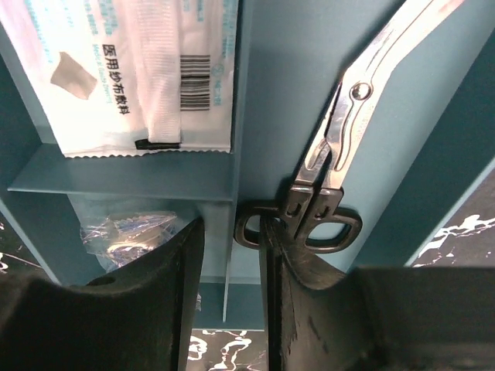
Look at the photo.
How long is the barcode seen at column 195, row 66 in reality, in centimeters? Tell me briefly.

The overall length of the barcode seen at column 195, row 66 works out to 1.8 centimeters.

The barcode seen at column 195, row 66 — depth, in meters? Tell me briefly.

The range from the camera to the barcode seen at column 195, row 66 is 0.090 meters.

